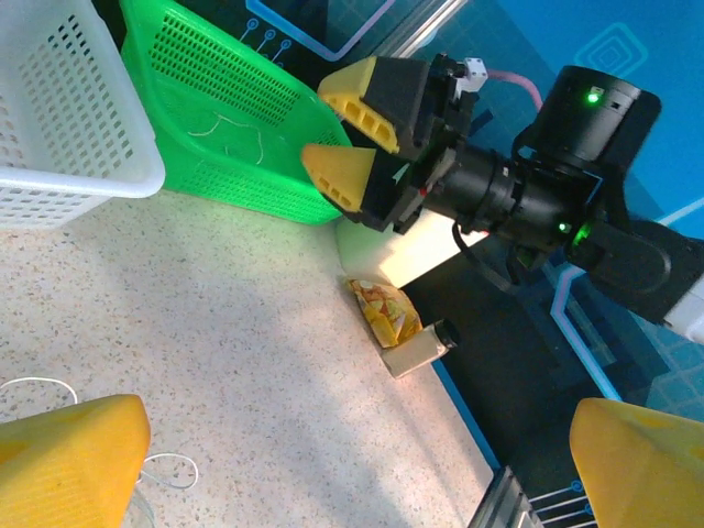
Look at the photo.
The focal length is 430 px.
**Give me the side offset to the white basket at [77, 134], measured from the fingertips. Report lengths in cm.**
From here, 24.0 cm left.

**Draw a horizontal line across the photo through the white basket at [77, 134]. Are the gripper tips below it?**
Yes.

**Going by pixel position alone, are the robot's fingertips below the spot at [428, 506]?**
No.

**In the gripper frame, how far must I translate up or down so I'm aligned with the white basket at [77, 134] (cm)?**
You need 0.7 cm up.

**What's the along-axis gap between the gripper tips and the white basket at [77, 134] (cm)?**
I'd say 29.9 cm.

